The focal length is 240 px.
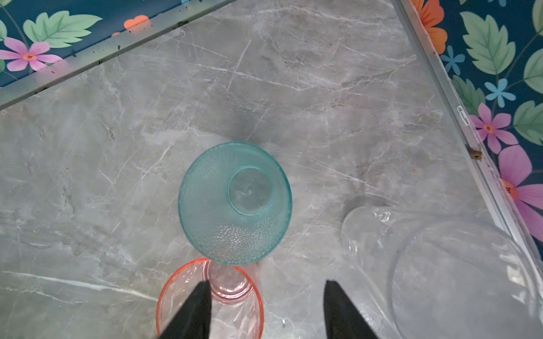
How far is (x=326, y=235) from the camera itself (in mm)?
278

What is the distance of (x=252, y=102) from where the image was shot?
0.281m

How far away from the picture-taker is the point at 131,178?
28.0cm

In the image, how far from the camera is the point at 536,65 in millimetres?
239

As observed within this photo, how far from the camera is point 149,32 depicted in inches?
11.81

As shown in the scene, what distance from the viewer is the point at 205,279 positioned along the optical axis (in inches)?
7.78

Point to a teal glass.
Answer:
(236, 202)

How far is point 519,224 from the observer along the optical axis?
13.02 inches

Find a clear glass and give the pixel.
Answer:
(454, 291)

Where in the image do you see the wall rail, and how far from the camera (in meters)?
(461, 118), 0.330 meters

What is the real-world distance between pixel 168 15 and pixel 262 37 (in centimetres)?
13.3

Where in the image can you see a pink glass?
[233, 328]

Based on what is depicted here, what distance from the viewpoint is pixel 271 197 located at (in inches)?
6.53

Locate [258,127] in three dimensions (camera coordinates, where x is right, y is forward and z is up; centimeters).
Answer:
(-1.5, 28.1, 4.8)

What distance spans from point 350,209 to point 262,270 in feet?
0.392

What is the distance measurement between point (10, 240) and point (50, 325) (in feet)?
0.343

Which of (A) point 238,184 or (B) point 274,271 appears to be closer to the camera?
(A) point 238,184

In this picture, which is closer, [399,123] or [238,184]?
[238,184]

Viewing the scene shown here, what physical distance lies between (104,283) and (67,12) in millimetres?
289

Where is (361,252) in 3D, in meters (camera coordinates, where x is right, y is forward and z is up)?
(0.101, 0.277, -0.087)

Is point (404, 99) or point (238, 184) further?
point (404, 99)
